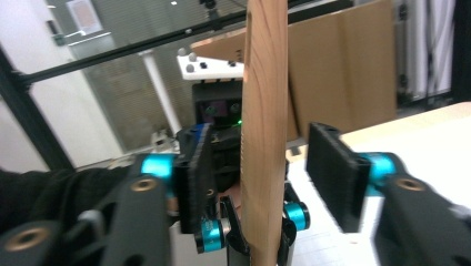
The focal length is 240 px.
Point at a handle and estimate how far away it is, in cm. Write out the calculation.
Position in the image: (266, 111)
Edge pixels: (241, 132), (286, 133)
Span in the image = sqrt((286 - 241)^2 + (133 - 132)^2) = 45 px
True span: about 1.7 cm
Depth = focal length * true span / span in the image = 240 * 1.7 / 45 = 9.1 cm
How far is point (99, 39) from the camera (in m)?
2.302
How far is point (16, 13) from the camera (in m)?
2.170
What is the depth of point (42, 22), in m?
2.210
